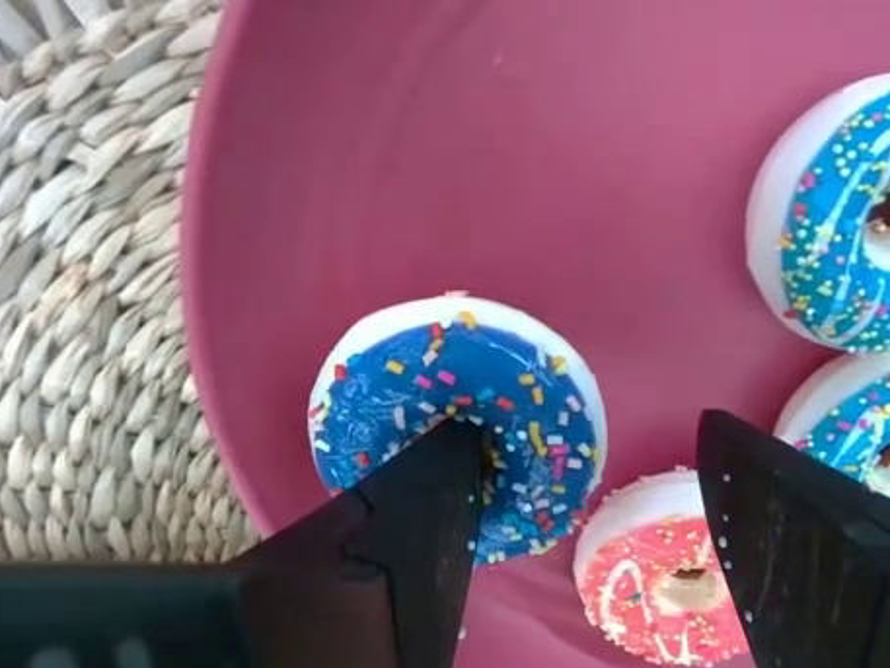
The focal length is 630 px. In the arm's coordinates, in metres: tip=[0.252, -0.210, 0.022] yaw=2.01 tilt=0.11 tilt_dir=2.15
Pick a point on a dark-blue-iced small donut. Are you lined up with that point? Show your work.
Dark-blue-iced small donut: pixel (536, 433)
Going straight down, the gripper lands at: (589, 455)
Error right in the picture ≈ -0.010 m
Error up in the picture ≈ 0.009 m
Picture right, in the arm's axes = (cos(yaw), sin(yaw)) = (cos(2.01), sin(2.01)) = (-0.425, 0.905)
Picture up, in the arm's axes = (-sin(yaw), cos(yaw)) = (-0.905, -0.425)
Move = error right * picture right + error up * picture up = -0.010 * (-0.425, 0.905) + 0.009 * (-0.905, -0.425) = (-0.004, -0.013) m
Goal = tip + move = (0.252, -0.210) + (-0.004, -0.013) = (0.248, -0.223) m
Distance to move = sqrt((-0.004)^2 + (-0.013)^2) = 0.014 m
Lined up (within 0.02 m)? 0.014 < 0.02, so yes
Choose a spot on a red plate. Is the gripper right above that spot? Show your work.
Red plate: pixel (552, 215)
Going straight down, the gripper lands at: (589, 455)
Error right in the picture ≈ -0.005 m
Error up in the picture ≈ 0.039 m
Picture right, in the arm's axes = (cos(yaw), sin(yaw)) = (cos(2.01), sin(2.01)) = (-0.425, 0.905)
Picture up, in the arm's axes = (-sin(yaw), cos(yaw)) = (-0.905, -0.425)
Move = error right * picture right + error up * picture up = -0.005 * (-0.425, 0.905) + 0.039 * (-0.905, -0.425) = (-0.033, -0.021) m
Goal = tip + move = (0.252, -0.210) + (-0.033, -0.021) = (0.219, -0.231) m
Distance to move = sqrt((-0.033)^2 + (-0.021)^2) = 0.039 m
Lined up (within 0.02 m)? 0.039 >= 0.02, so no
